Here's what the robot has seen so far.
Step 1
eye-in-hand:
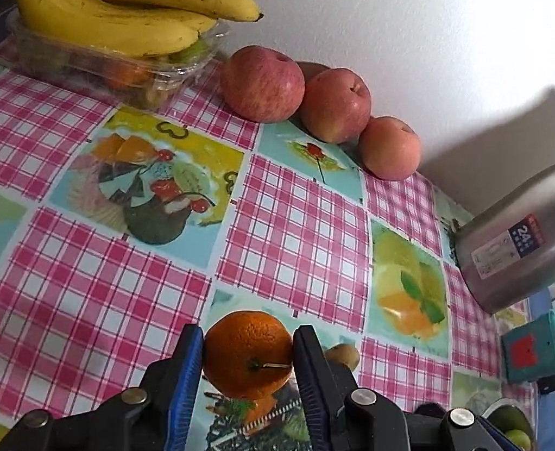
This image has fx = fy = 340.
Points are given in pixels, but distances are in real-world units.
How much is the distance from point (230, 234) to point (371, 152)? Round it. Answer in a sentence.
The distance of point (230, 234) from point (371, 152) is about 20 centimetres.
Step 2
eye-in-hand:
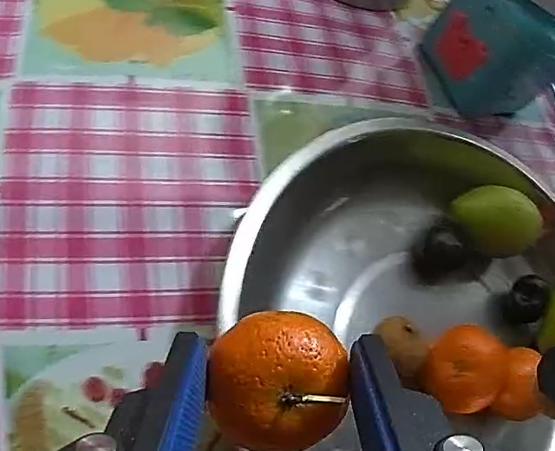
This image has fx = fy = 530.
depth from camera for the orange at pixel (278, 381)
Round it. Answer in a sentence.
Measured from the camera, the orange at pixel (278, 381) is 12 centimetres away.
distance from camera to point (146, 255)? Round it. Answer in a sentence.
The image puts point (146, 255) at a depth of 23 centimetres.
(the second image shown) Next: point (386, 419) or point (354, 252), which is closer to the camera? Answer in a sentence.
When point (386, 419) and point (354, 252) are compared by distance to the camera, the closer is point (386, 419).
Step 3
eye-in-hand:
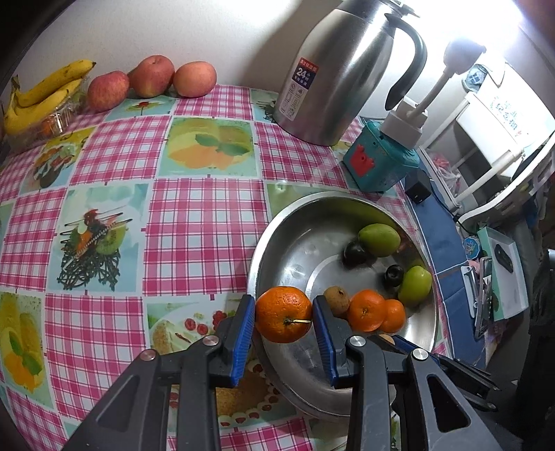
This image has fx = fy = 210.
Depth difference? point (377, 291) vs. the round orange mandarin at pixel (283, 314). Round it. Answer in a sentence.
With the round orange mandarin at pixel (283, 314) set to zero depth, point (377, 291) sits at 12 centimetres.
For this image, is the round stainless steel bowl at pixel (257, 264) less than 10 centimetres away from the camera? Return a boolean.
False
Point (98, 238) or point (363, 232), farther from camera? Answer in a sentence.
As for point (98, 238) and point (363, 232), the farther away is point (363, 232).
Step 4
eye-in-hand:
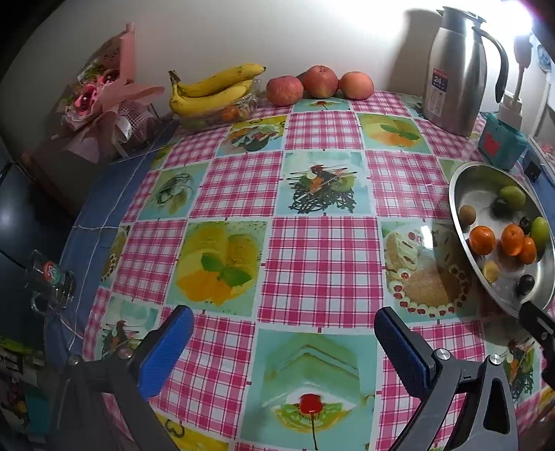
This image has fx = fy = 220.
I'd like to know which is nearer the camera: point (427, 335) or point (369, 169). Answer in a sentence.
When point (427, 335) and point (369, 169) are compared by distance to the camera, the closer is point (427, 335).
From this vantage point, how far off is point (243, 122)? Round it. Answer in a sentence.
The z-distance from the camera to point (243, 122) is 43 centimetres.
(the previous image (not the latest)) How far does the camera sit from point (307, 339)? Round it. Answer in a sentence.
The camera is separated from point (307, 339) by 18 centimetres.
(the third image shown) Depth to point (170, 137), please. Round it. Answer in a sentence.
The depth of point (170, 137) is 23 centimetres.
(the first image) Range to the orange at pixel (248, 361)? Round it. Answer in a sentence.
The orange at pixel (248, 361) sits 12 centimetres from the camera.
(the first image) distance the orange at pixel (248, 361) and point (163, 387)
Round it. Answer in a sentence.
The distance of the orange at pixel (248, 361) from point (163, 387) is about 4 centimetres.
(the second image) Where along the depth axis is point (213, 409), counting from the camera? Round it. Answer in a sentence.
The estimated depth of point (213, 409) from the camera is 12 centimetres.
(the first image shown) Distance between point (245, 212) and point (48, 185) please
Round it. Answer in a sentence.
A string stretched from point (245, 212) to point (48, 185) would measure 15 centimetres.
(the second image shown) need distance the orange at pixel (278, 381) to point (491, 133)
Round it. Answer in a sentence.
The Euclidean distance from the orange at pixel (278, 381) to point (491, 133) measures 29 centimetres.
